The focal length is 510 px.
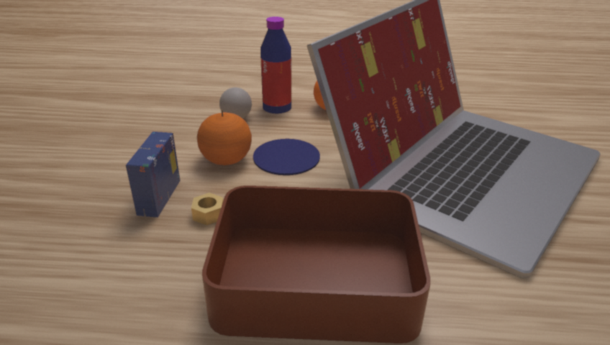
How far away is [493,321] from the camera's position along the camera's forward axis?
0.527 meters

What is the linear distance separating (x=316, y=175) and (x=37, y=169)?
417mm

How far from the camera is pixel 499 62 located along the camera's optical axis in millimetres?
1144

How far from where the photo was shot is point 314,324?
0.493 m

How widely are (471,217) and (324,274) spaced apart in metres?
0.214

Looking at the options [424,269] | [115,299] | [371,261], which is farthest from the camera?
[371,261]

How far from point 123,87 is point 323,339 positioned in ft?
2.355

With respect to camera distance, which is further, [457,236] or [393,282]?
[457,236]

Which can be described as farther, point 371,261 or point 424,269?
point 371,261

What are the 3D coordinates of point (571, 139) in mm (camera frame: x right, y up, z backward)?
(447, 56, -853)

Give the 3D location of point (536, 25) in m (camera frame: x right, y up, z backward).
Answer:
(0.630, 0.399, -1.380)

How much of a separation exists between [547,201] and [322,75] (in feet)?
1.139

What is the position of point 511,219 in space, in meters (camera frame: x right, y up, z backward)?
(0.264, -0.060, -0.650)

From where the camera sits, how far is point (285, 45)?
0.865 metres

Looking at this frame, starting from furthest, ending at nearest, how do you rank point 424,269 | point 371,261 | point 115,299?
point 371,261 > point 115,299 > point 424,269

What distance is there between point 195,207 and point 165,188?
61 mm

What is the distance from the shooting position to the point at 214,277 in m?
0.531

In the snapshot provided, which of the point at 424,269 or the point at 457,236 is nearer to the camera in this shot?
the point at 424,269

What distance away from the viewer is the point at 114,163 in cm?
77.6

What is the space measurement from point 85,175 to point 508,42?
102.8cm

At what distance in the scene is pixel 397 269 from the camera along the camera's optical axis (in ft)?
1.919

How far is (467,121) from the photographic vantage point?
876 millimetres

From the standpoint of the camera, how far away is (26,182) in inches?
28.81
